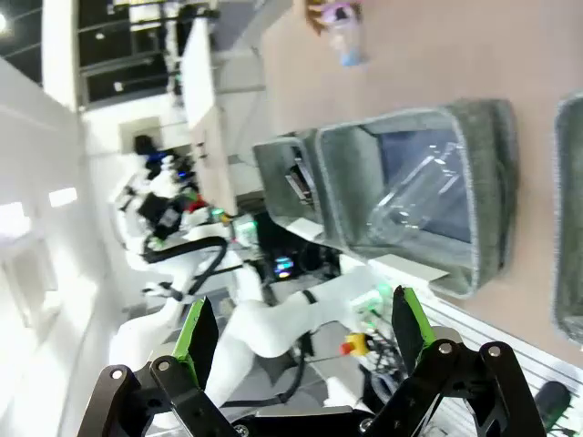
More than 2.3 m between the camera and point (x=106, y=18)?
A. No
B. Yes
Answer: B.
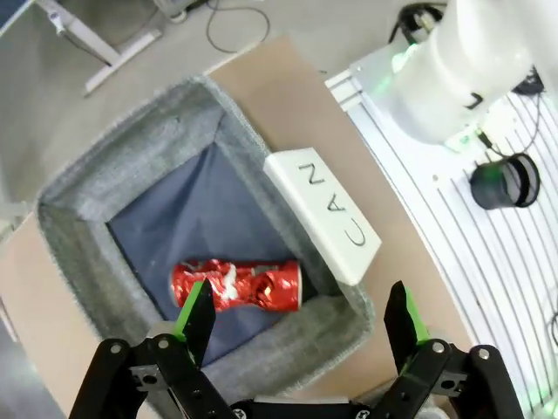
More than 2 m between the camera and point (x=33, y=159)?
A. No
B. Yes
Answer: A.
